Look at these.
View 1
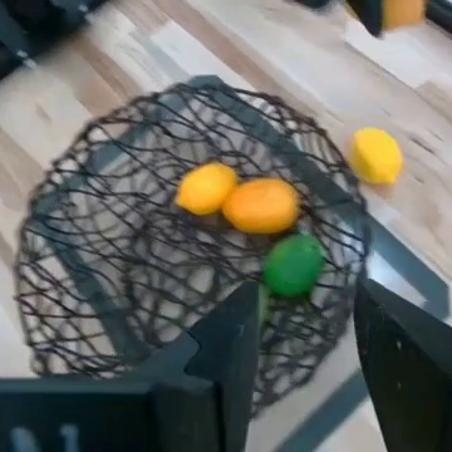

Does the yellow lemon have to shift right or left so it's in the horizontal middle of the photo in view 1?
Left.

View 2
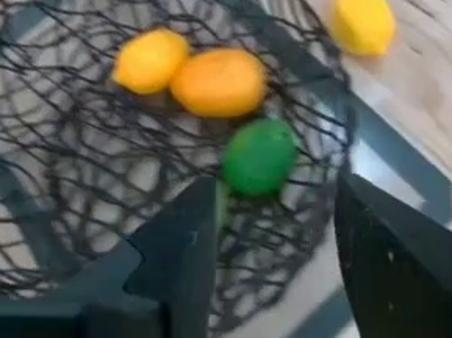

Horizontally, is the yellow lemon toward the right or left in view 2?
Right.

